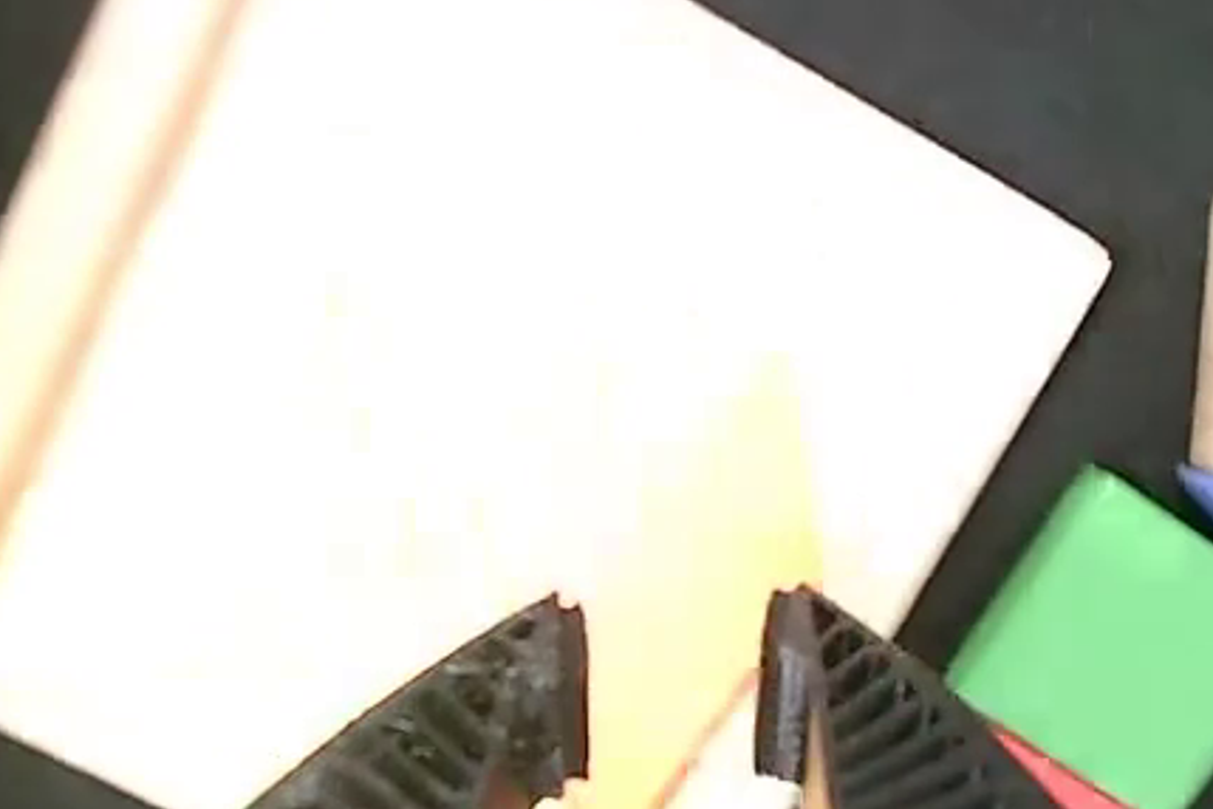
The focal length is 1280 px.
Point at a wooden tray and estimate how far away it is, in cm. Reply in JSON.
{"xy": [493, 233], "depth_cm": 16.7}
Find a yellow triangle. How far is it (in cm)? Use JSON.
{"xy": [716, 519], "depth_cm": 17.1}
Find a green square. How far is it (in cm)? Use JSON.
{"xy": [1126, 635], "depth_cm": 17.5}
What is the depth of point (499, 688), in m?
0.117
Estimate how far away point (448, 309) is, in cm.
16.8
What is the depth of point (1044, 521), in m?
0.179
